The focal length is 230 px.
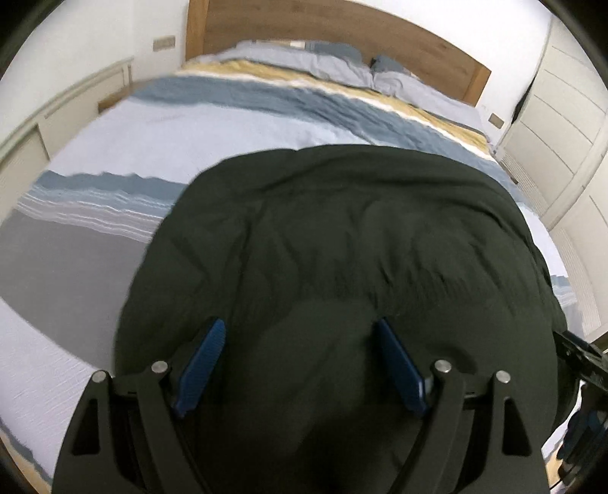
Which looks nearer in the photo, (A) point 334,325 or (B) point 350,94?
(A) point 334,325

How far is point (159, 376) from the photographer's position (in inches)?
2.43

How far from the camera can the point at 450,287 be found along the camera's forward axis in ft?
0.406

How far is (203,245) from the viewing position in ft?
0.457

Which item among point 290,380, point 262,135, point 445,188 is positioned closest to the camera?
point 290,380

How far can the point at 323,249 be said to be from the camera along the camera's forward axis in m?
0.142

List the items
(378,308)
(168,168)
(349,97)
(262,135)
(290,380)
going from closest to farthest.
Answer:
1. (290,380)
2. (378,308)
3. (168,168)
4. (262,135)
5. (349,97)

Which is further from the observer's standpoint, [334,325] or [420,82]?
[420,82]

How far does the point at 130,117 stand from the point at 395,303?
0.653 metres

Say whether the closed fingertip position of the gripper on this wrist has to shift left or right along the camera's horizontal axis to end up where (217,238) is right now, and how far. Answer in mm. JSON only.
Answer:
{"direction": "left", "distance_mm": 53}

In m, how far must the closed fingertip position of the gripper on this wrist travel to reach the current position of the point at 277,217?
0.069

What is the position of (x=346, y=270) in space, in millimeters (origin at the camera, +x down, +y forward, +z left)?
(9, 135, -27)

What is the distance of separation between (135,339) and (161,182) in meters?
0.282

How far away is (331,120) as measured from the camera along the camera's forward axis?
0.516m

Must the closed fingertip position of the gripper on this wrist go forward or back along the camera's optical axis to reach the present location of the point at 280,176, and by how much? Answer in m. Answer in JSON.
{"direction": "forward", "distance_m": 0.044}

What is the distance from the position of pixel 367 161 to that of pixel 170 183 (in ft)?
0.920

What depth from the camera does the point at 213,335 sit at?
0.093m

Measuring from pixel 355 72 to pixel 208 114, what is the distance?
2.672ft

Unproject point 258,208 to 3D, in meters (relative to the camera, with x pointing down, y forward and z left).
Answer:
(-0.034, 0.163, 0.030)

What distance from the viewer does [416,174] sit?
170 millimetres

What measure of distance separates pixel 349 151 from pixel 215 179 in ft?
0.379

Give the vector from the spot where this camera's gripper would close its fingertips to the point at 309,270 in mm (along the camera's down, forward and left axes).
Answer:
(-26, 4, -5)

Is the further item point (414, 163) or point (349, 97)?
point (349, 97)

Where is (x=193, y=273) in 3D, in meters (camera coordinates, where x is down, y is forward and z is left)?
(0.010, 0.127, 0.063)

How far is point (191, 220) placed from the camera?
0.151 metres

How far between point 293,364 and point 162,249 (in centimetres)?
10.9
